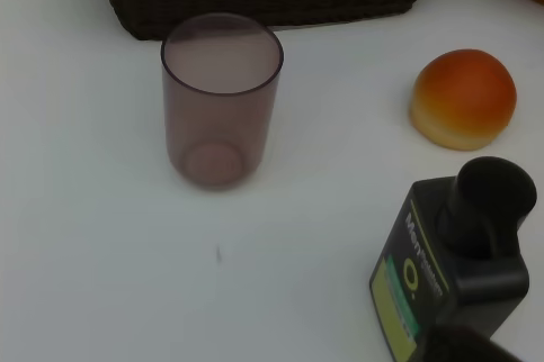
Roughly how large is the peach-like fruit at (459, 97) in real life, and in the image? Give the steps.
Physical size: about 6.4 cm
Edge pixels: (427, 65), (498, 135)
Size in pixels = sqrt((498 - 427)^2 + (135 - 65)^2) = 100 px
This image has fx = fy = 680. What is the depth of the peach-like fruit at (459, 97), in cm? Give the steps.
Distance = focal length * physical size / size in pixels = 680 * 6.4 / 100 = 43.5 cm
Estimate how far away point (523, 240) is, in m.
0.409
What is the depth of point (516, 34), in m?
0.530
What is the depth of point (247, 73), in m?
0.398
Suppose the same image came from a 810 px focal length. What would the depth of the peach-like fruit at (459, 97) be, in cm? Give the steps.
Distance = focal length * physical size / size in pixels = 810 * 6.4 / 100 = 51.8 cm
